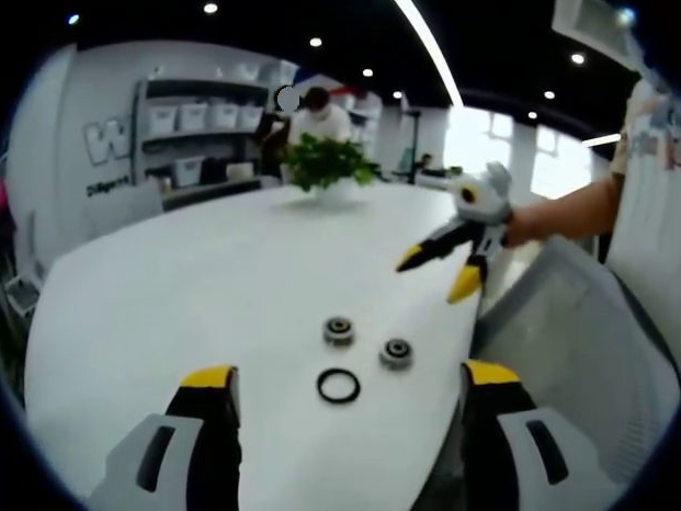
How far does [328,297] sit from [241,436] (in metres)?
0.254

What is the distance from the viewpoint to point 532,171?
3445mm

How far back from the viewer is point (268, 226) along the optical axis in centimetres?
68.3

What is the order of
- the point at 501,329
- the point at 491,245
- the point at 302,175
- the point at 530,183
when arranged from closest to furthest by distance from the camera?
1. the point at 491,245
2. the point at 501,329
3. the point at 302,175
4. the point at 530,183

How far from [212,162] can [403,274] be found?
2.261 metres

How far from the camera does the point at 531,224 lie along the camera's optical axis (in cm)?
26.4

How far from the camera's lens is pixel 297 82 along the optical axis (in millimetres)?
2804

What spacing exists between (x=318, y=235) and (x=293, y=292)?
0.910 feet

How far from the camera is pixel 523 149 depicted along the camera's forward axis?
3409 millimetres

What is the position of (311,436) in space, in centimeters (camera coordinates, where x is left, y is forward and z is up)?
(2.8, 16.8, -16.9)

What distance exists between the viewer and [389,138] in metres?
4.791

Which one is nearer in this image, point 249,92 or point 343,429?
point 343,429

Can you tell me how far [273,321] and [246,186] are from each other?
9.092 feet

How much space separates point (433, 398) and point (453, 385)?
0.034 meters

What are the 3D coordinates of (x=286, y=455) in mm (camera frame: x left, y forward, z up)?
(49, 147, -178)

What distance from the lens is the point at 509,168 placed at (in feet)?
12.216

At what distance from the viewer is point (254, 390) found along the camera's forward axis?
20.8cm

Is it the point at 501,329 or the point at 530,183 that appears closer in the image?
the point at 501,329

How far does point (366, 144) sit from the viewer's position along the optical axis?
13.785 ft

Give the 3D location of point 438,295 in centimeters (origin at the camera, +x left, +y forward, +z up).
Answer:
(-17.6, 39.1, -7.2)

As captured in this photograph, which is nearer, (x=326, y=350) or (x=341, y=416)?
(x=341, y=416)

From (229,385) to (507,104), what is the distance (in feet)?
19.046

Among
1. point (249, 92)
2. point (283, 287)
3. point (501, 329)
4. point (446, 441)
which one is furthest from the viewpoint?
point (249, 92)
